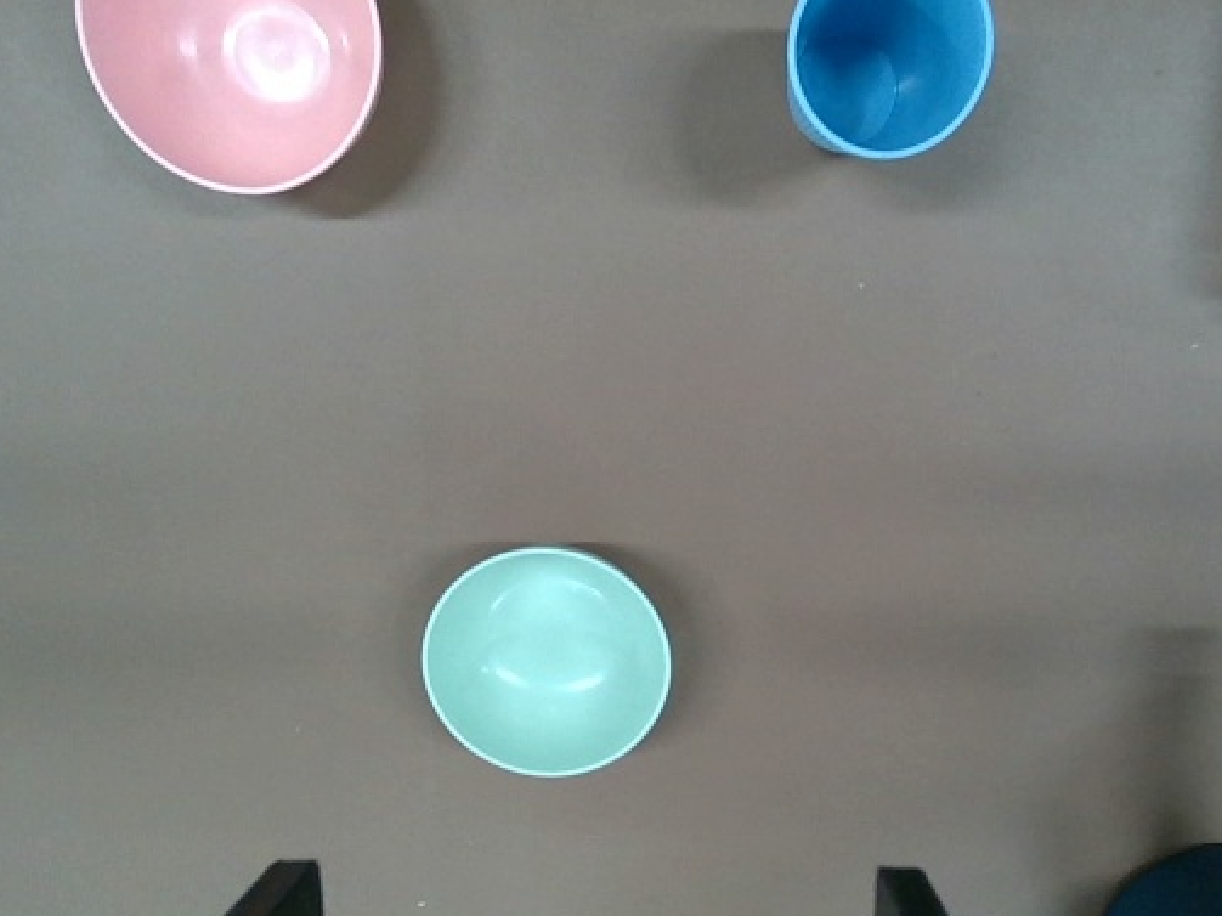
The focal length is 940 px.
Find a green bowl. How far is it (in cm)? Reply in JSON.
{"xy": [547, 649], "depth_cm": 56.1}
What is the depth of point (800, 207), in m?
0.492
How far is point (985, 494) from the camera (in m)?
0.539
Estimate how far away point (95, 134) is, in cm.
47.8
